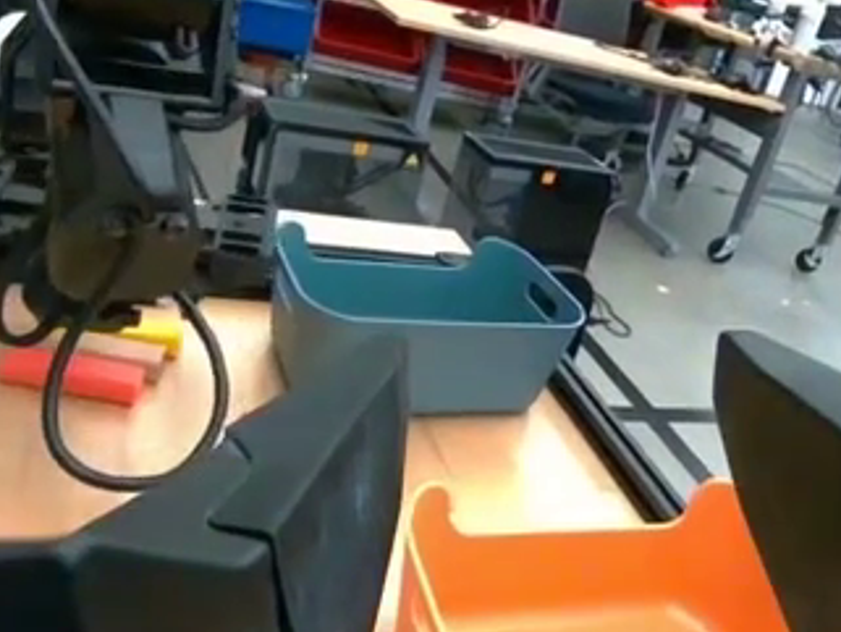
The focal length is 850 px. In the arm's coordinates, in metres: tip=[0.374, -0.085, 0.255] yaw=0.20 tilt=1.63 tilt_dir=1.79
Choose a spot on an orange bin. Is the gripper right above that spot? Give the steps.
Orange bin: pixel (619, 609)
Where the gripper would land: below the image
Gap right in the image: about 0.119 m
Gap up in the image: about 0.255 m
Image right, in the arm's axes = (cos(yaw), sin(yaw)) = (cos(0.20), sin(0.20)) = (0.980, 0.199)
Image up, in the arm's axes = (-sin(yaw), cos(yaw)) = (-0.199, 0.980)
Move = gap right * image right + gap up * image up = 0.119 * (0.980, 0.199) + 0.255 * (-0.199, 0.980) = (0.066, 0.274) m
New position = tip + move = (0.374, -0.085) + (0.066, 0.274) = (0.440, 0.189) m
Distance to move = sqrt(0.066^2 + 0.274^2) = 0.282 m
Lined up (within 0.02 m)? 0.282 >= 0.02, so no
